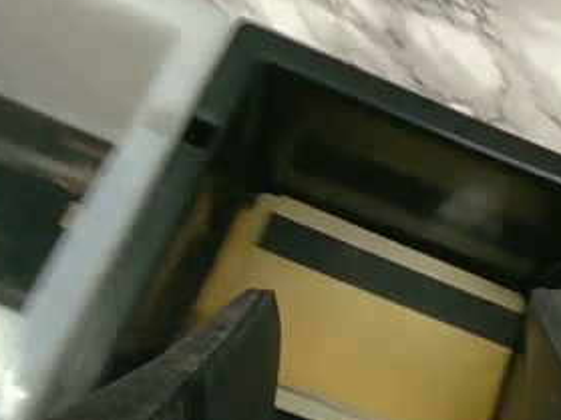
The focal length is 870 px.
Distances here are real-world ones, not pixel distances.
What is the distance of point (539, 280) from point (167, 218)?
0.397 feet

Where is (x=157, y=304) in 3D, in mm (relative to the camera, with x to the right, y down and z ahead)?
(-27, 22, 213)

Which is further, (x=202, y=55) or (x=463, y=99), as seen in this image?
(x=463, y=99)

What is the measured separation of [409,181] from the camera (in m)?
0.24

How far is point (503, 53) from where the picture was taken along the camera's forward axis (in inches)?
12.66

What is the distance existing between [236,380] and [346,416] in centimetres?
14.8

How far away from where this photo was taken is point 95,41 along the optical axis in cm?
24.0

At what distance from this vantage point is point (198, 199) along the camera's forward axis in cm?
20.8

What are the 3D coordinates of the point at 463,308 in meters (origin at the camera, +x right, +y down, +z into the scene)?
(0.058, 0.031, 0.270)

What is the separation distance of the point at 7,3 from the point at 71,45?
0.060 feet

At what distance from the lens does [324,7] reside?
0.32m

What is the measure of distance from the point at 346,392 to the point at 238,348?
0.483 feet

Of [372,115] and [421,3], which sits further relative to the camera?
[421,3]

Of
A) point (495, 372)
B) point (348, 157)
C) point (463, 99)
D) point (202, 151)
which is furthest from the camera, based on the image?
point (463, 99)

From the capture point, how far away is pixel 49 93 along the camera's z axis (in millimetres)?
272

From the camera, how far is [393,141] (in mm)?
226

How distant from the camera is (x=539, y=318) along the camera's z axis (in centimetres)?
13.3

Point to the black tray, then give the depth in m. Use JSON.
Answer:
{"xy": [431, 143], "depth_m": 0.221}
